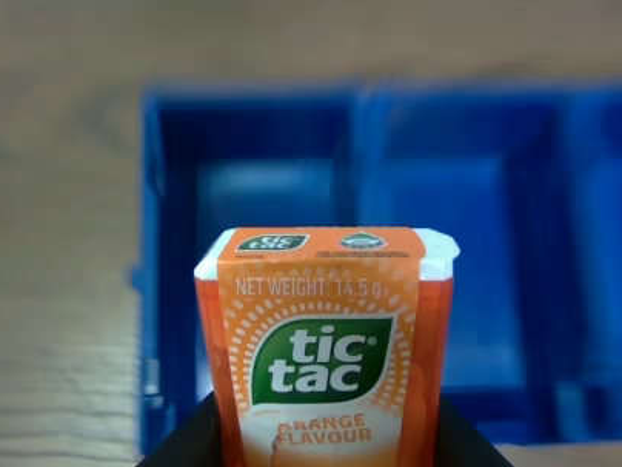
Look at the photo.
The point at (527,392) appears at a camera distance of 270 mm.
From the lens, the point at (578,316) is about 217 mm away.
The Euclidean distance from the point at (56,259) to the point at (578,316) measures 273 mm.
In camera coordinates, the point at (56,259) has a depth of 285 mm.
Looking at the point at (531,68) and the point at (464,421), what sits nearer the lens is the point at (464,421).
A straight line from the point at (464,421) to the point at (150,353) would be 150 mm long.
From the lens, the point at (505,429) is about 251 mm away.
